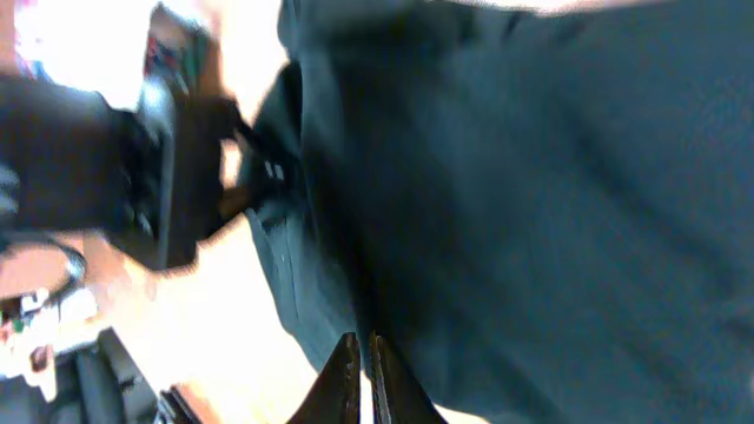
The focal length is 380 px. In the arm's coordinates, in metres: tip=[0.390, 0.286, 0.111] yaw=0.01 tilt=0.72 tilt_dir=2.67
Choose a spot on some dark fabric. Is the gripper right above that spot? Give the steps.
Dark fabric: at (511, 222)
Going straight down, the gripper lands at: (515, 265)
Offset right in the picture ≈ -0.003 m
Offset up in the picture ≈ 0.020 m
Picture right, in the arm's axes = (cos(yaw), sin(yaw)) = (cos(0.01), sin(0.01)) = (1.000, 0.010)
Picture up, in the arm's axes = (-sin(yaw), cos(yaw)) = (-0.010, 1.000)
Move = offset right × picture right + offset up × picture up = -0.003 × (1.000, 0.010) + 0.020 × (-0.010, 1.000) = (-0.003, 0.020) m
New position = tip + move = (0.390, 0.286) + (-0.003, 0.020) = (0.387, 0.306) m
Distance to move = √((-0.003)² + 0.020²) = 0.02022 m
Lined up (within 0.02 m)? 0.02022 ≥ 0.02, so no
